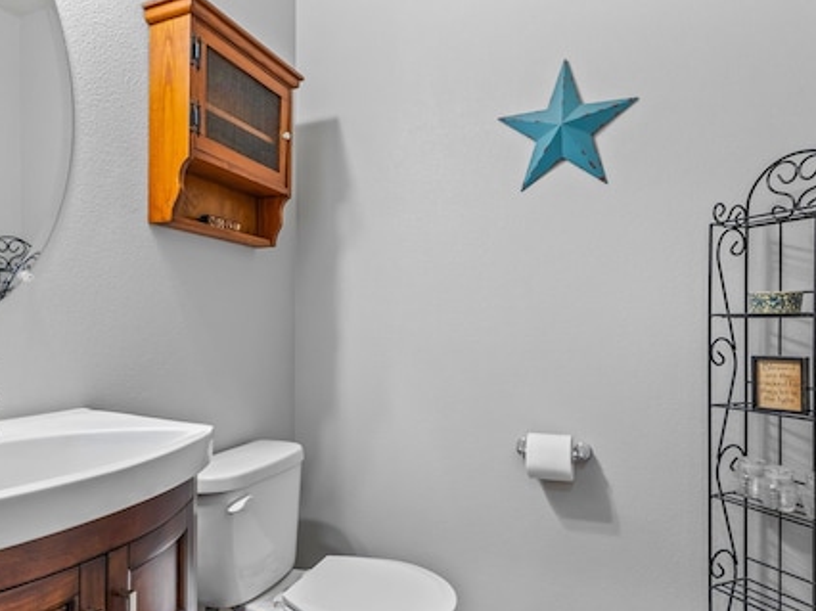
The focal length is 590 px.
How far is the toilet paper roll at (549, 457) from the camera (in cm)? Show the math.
Opposite edges: (550, 433), (550, 481)
Actual span: about 13.6 cm
Span in the image = 481 - 433 = 48 px
Depth = focal length * actual span / span in the image = 590 * 13.6 / 48 = 167.2 cm
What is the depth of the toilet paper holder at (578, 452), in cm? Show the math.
Opposite edges: (515, 448), (594, 454)
Actual span: about 22.6 cm
Span in the image = sqrt((594 - 515)^2 + (454 - 448)^2) = 79 px
Depth = focal length * actual span / span in the image = 590 * 22.6 / 79 = 168.8 cm
